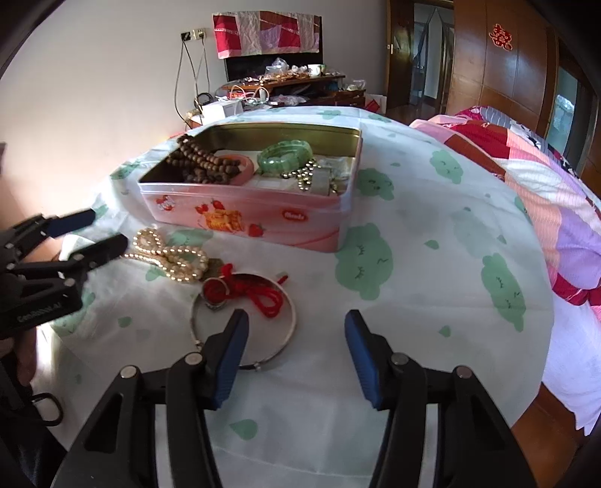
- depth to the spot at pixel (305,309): 13.6 centimeters
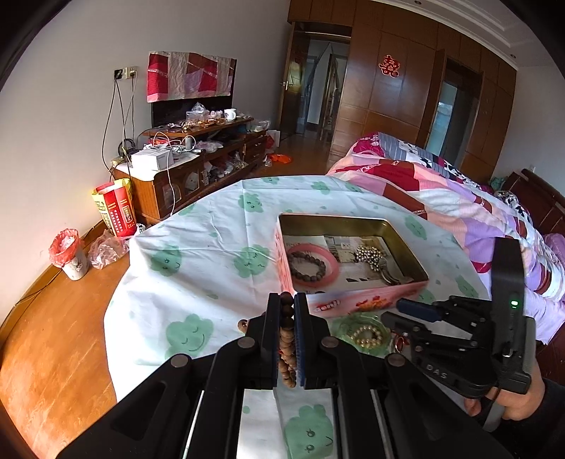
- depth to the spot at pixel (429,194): 72.2 centimeters
